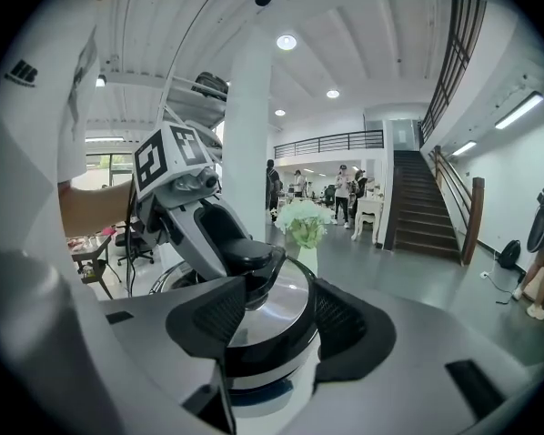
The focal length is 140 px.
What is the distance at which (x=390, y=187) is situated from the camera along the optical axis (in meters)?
1.654

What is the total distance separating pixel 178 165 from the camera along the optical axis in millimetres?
121

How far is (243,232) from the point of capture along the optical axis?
0.688 feet

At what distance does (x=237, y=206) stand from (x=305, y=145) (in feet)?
23.308

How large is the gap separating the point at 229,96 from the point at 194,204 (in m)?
1.136

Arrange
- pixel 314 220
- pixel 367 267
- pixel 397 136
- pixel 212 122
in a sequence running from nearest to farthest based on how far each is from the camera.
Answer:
pixel 314 220, pixel 212 122, pixel 367 267, pixel 397 136

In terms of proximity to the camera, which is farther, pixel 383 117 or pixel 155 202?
pixel 383 117

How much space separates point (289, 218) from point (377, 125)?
7.616 metres

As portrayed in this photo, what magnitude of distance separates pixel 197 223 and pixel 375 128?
25.413 ft

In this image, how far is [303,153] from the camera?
6.756m

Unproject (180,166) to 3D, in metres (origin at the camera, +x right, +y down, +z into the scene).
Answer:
(-0.095, -0.052, 0.124)

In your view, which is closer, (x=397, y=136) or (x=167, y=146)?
(x=167, y=146)

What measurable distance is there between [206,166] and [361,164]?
22.020 feet

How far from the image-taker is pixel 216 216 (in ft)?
0.656

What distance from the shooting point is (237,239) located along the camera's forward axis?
199 millimetres

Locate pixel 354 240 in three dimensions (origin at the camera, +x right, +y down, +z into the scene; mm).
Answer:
(1531, 446, 2318)

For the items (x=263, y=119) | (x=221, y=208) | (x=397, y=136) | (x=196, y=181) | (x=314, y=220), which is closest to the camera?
(x=196, y=181)

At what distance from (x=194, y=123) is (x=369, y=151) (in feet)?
21.257

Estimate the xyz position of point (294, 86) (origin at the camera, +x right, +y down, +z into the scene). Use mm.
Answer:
(938, -5906, 4722)

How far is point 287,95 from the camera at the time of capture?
5.382 metres

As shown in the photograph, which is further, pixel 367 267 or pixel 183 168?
pixel 367 267

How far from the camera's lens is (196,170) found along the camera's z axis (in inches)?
6.06

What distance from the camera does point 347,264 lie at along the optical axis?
1634 millimetres
